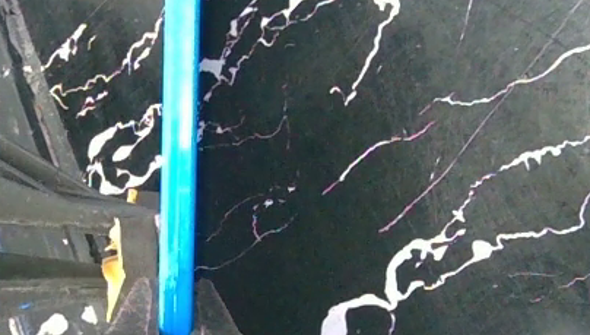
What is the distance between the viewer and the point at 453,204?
253 millimetres

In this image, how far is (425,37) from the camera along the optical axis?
0.261 m

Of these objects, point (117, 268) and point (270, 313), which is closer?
point (117, 268)

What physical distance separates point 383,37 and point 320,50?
0.091 ft

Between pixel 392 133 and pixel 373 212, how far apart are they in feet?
0.107

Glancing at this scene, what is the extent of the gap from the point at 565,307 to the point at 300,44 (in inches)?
5.79

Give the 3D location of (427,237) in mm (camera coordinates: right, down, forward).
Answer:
(50, 28, 257)

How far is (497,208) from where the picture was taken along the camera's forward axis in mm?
246

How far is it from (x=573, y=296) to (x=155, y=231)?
14.5 centimetres

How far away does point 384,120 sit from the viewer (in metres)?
0.268

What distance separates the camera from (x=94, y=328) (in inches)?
13.78

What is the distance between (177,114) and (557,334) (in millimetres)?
179

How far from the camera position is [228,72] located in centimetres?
30.6

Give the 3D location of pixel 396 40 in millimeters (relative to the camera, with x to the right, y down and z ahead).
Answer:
(39, -50, 267)

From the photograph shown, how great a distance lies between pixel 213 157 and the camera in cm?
30.8

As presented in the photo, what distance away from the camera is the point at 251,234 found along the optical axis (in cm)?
29.6

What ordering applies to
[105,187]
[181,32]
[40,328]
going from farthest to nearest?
[40,328] > [105,187] > [181,32]

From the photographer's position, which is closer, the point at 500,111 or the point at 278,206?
the point at 500,111

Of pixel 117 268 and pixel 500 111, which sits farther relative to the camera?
pixel 500 111

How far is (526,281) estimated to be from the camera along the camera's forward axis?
0.786 ft

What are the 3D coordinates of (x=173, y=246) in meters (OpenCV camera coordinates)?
(-0.022, 0.014, 0.113)

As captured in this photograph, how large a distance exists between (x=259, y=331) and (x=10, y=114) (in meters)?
0.224

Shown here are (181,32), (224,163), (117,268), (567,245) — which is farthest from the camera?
(224,163)
